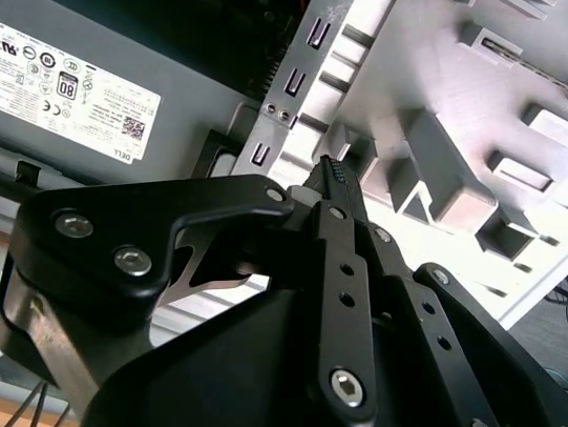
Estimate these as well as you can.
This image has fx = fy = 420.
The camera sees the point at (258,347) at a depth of 0.075 meters.
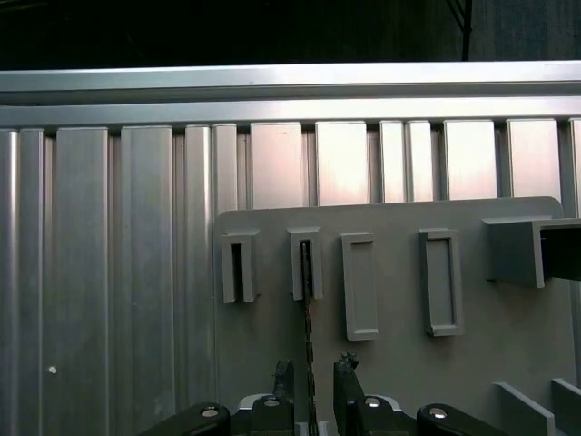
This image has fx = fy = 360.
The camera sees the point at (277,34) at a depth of 1.071 meters.
